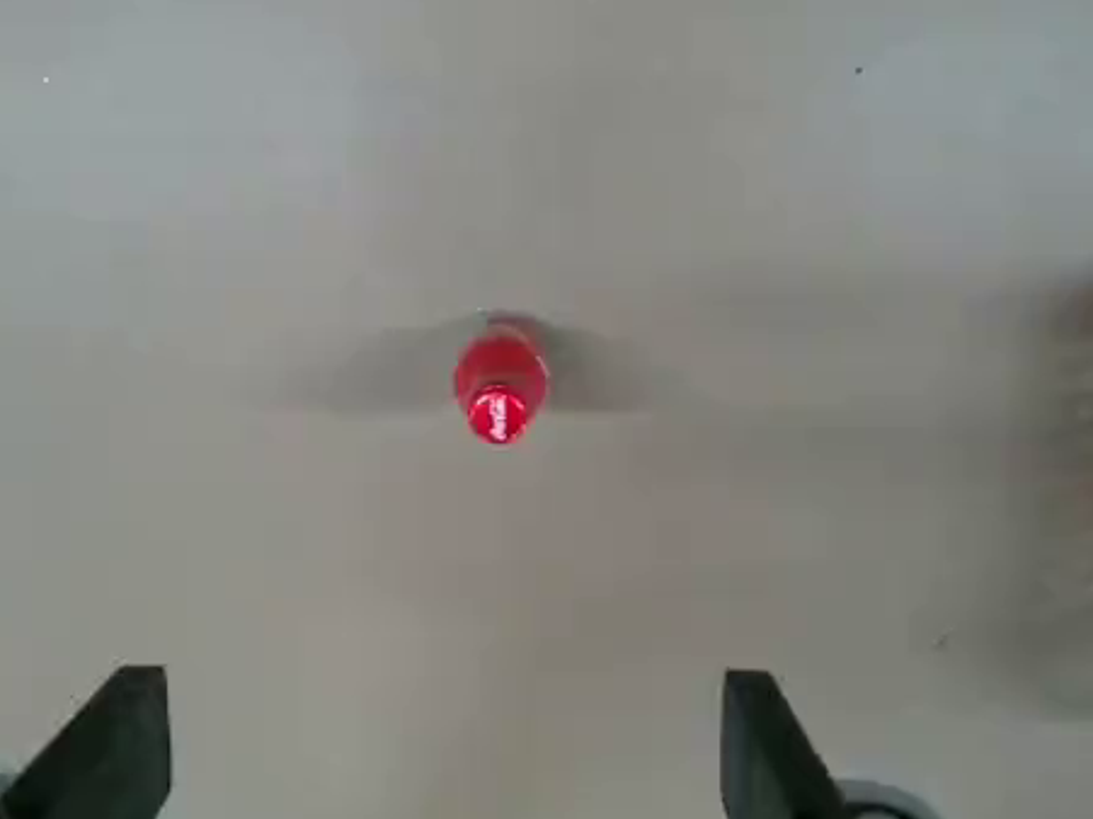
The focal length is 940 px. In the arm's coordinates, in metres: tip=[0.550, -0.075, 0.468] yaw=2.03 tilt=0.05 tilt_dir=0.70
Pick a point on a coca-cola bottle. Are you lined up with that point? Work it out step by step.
Coca-cola bottle: at (498, 384)
Going straight down, the gripper lands at: (489, 356)
Gap right in the image ~ 0.005 m
Gap up in the image ~ -0.007 m
Image right, in the arm's axes = (cos(yaw), sin(yaw)) = (cos(2.03), sin(2.03)) = (-0.443, 0.896)
Image up, in the arm's axes = (-sin(yaw), cos(yaw)) = (-0.896, -0.443)
Move = gap right * image right + gap up * image up = 0.005 * (-0.443, 0.896) + (-0.007) * (-0.896, -0.443) = (0.004, 0.008) m
Target = tip + move = (0.550, -0.075) + (0.004, 0.008) = (0.554, -0.067) m
Distance to move = sqrt(0.004**2 + 0.008**2) = 0.009 m
Lined up (within 0.02 m)? 0.009 < 0.02, so yes
